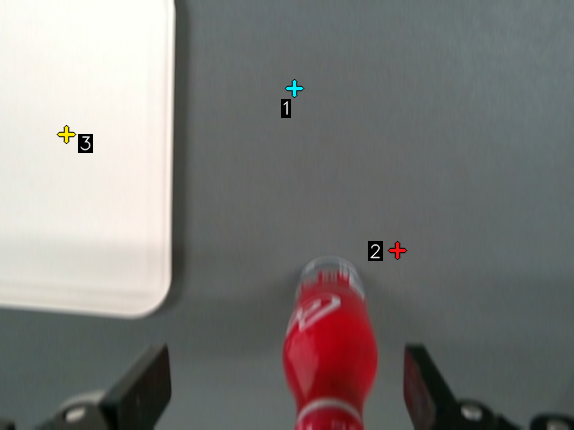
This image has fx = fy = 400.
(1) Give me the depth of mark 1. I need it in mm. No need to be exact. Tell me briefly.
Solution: Estimated at 300 mm.
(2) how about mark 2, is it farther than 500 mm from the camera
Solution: no
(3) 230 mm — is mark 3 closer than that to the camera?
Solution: no
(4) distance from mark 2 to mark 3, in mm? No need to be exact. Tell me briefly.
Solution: Estimated: 275 mm.
